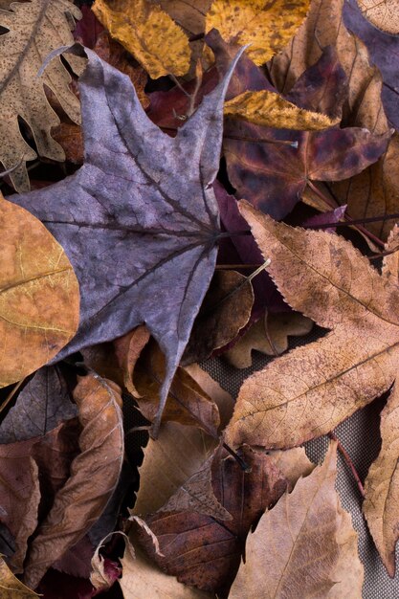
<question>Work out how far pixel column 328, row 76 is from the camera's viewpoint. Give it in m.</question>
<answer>0.449</answer>
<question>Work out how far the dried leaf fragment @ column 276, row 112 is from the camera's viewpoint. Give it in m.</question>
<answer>0.418</answer>
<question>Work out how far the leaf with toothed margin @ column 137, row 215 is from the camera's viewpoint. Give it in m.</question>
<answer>0.419</answer>
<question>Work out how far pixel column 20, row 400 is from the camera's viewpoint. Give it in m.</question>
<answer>0.424</answer>
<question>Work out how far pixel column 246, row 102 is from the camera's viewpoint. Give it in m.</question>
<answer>0.419</answer>
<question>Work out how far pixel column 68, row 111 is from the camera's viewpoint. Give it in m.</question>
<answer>0.435</answer>
